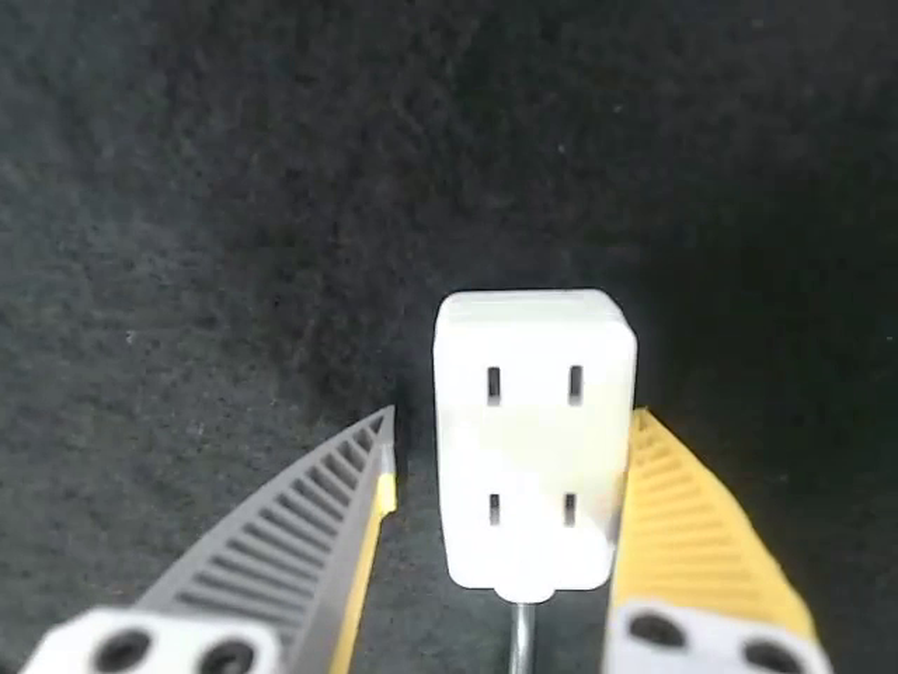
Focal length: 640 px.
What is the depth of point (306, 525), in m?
0.094
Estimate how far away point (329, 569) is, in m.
0.087
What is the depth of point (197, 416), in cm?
12.5
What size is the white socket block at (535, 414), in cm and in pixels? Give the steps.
Actual span ≈ 5.4 cm
Edge pixels: (535, 291), (535, 601)
Span in pixels = 601 − 291 = 310 px
